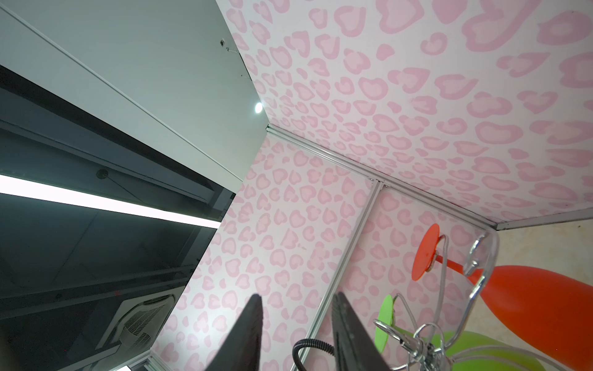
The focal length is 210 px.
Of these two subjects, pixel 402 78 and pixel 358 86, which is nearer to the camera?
pixel 402 78

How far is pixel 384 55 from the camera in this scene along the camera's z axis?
16.30 inches

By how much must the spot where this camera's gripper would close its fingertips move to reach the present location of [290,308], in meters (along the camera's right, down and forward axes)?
(-0.015, 0.390, 0.711)

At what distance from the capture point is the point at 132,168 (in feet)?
6.860

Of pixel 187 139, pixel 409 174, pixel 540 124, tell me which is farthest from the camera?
pixel 187 139

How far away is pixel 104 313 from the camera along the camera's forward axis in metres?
2.096

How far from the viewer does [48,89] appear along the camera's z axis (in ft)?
3.594

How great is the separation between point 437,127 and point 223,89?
80.63 inches

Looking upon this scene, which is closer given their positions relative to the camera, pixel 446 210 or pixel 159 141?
pixel 446 210

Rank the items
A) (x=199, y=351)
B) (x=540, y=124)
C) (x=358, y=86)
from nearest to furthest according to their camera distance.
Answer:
(x=540, y=124), (x=358, y=86), (x=199, y=351)

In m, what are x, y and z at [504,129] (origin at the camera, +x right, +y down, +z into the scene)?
(0.411, -0.105, 0.405)

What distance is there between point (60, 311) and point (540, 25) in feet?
11.070

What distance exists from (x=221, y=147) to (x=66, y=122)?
1194mm

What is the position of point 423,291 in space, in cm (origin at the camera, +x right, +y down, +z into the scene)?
(46.1, 35.0, 73.9)

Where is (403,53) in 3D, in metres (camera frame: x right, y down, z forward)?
(0.203, -0.233, 0.388)

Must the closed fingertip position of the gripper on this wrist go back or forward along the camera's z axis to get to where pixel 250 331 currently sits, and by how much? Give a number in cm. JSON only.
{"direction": "back", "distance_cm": 2.3}

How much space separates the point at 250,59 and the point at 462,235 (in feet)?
3.076

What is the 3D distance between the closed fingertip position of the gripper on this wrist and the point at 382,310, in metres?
0.301

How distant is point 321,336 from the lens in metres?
0.758

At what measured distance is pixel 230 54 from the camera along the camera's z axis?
78.47 inches

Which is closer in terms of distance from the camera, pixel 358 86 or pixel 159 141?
pixel 358 86

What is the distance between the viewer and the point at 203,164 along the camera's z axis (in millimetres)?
2272

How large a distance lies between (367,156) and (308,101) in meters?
0.299

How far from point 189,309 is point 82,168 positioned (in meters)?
2.092

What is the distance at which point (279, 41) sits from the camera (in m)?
0.531

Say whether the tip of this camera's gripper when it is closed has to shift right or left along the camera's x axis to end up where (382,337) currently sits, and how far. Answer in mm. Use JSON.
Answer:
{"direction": "right", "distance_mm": 122}

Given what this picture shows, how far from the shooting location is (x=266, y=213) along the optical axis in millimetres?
923
